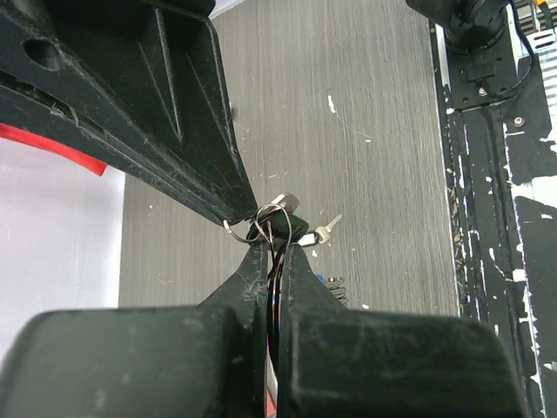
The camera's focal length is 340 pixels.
Input: Okay, how far behind the surface at (210, 360) does the surface at (475, 286) sit?
Output: around 35.8 cm
Input: Which of the surface at (406, 58) and the surface at (446, 297) is at the front, depth-wise?
Output: the surface at (446, 297)
Input: Range to the surface at (231, 15)?
Output: around 69.7 cm
Input: Estimate the camera's range to the surface at (246, 268).
Output: around 10.9 cm
